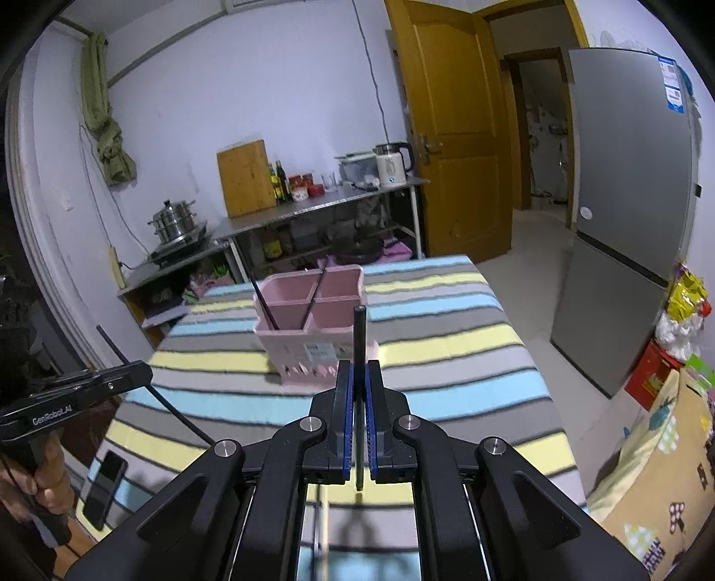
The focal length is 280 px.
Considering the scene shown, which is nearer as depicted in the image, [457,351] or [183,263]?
[457,351]

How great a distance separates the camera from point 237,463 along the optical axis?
6.1 cm

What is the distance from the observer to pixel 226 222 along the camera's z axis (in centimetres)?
148.6

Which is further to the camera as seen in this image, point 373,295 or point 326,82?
point 326,82

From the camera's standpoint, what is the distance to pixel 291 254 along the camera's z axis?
5.495 ft

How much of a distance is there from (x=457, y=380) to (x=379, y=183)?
1.323 metres

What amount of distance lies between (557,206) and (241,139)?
3.735 m

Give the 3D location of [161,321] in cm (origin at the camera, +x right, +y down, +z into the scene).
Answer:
(-109.9, 12.2, 127.6)

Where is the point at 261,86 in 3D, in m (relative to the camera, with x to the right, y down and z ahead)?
(-0.582, -1.316, 1.237)

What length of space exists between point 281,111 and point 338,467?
1.828 m

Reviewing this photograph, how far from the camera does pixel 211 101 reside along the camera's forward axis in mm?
1183

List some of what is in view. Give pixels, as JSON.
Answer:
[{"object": "grey fridge", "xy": [626, 223]}, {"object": "phone", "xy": [104, 489]}]

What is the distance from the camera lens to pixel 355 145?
5.252 ft

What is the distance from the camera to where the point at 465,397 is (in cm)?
31.1

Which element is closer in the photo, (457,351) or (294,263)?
(457,351)

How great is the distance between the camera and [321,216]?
1693mm

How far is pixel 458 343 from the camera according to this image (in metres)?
0.394

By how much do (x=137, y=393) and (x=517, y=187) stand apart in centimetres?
360.3
